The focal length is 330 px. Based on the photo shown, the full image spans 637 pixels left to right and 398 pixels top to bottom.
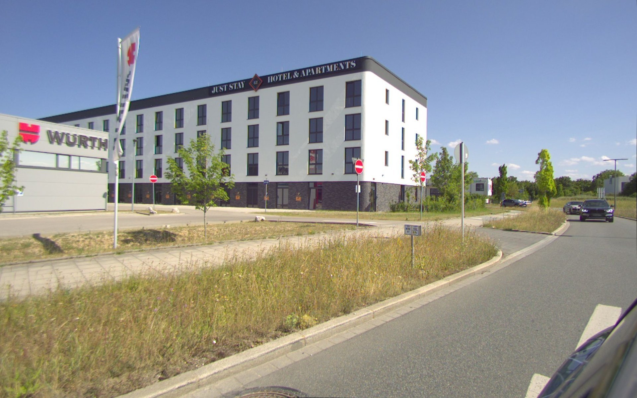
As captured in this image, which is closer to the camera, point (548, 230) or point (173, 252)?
point (173, 252)

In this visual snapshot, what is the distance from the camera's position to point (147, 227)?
16302 mm

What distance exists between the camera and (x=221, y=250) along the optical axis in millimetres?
7923

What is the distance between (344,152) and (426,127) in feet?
56.6

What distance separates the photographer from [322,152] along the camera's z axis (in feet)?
110

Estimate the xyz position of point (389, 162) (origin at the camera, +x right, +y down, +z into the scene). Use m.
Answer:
(7.94, -3.41, 35.01)

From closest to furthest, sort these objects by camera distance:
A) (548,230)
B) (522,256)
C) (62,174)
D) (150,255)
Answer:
1. (150,255)
2. (522,256)
3. (548,230)
4. (62,174)

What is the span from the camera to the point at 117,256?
7.17m

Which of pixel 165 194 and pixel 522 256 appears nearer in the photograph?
pixel 522 256

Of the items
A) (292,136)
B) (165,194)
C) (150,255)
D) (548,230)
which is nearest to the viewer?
(150,255)

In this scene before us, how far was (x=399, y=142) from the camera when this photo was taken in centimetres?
3713

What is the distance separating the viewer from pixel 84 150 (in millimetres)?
27041

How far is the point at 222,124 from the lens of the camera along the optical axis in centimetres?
3994

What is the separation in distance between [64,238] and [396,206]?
2359cm

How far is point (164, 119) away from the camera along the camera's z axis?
44796 mm

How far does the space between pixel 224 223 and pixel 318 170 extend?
16.7 m

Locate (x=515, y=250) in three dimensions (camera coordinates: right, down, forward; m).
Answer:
(5.51, 1.47, 9.02)

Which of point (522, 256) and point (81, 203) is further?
point (81, 203)

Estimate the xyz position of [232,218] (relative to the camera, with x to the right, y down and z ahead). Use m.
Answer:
(-5.79, 1.57, 23.21)

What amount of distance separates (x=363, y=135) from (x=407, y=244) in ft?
78.3

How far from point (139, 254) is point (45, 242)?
28.1 feet

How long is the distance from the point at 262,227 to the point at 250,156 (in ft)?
76.4

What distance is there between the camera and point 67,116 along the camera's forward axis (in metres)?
56.0
